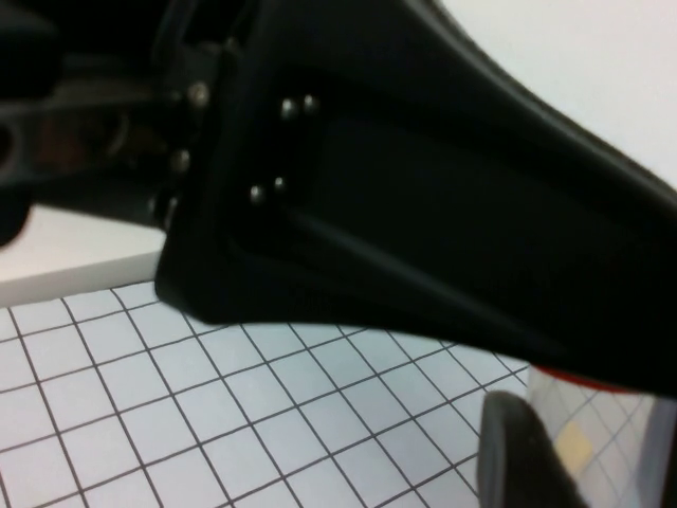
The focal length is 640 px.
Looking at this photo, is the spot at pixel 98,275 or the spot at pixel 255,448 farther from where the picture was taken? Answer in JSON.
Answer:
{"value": "spot at pixel 98,275"}
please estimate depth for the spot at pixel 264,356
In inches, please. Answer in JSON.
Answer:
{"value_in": 20.5}
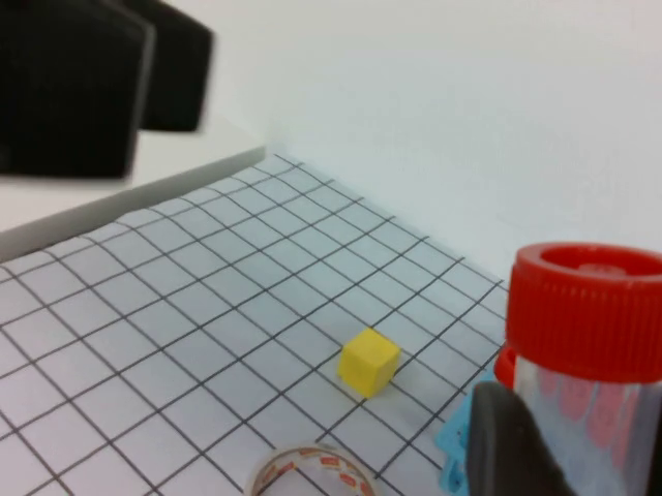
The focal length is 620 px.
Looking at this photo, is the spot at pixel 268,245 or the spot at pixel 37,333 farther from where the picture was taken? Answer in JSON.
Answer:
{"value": "spot at pixel 268,245"}
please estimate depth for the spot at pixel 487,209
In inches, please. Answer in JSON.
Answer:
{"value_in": 25.3}
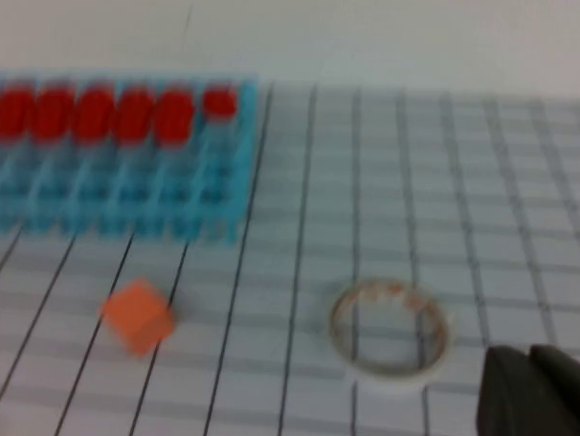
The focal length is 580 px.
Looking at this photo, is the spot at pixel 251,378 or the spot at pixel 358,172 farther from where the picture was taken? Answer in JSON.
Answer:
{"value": "spot at pixel 358,172"}
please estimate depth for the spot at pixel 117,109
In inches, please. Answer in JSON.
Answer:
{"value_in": 18.3}
